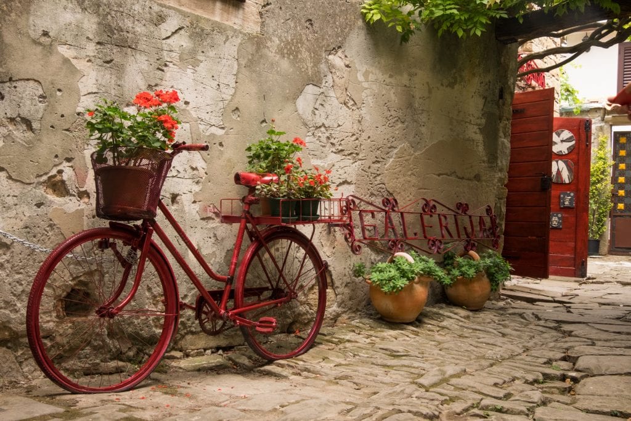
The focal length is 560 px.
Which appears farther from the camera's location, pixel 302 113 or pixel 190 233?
pixel 302 113

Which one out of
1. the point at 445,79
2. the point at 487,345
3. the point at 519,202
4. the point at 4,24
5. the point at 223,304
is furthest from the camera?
the point at 519,202

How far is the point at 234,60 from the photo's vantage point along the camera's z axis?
3.65m

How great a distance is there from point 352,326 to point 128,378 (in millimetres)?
1864

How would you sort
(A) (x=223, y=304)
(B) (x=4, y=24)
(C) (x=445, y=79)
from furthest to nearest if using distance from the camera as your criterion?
1. (C) (x=445, y=79)
2. (A) (x=223, y=304)
3. (B) (x=4, y=24)

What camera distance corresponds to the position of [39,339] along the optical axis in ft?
8.17

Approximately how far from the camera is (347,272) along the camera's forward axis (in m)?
4.48

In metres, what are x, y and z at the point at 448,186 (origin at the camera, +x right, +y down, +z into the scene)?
(1.29, -0.23, 5.46)

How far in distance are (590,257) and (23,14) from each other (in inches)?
489

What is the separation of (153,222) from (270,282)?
0.95m

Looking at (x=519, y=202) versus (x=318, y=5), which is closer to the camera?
(x=318, y=5)

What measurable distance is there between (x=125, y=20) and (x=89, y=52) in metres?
0.29

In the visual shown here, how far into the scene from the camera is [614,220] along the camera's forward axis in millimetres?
13398

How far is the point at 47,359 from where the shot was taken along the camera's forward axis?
2.52 meters

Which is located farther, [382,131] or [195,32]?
[382,131]

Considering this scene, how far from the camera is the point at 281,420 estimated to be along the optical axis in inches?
94.3

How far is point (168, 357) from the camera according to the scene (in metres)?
3.29

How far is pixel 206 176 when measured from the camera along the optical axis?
3502mm

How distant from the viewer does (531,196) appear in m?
6.92

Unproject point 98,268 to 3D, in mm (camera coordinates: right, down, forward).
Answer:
(-1162, 310, 3008)

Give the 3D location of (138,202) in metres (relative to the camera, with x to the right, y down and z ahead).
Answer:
(-0.83, -0.04, 2.64)

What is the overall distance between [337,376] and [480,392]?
778 mm

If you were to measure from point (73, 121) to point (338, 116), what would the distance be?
205 cm
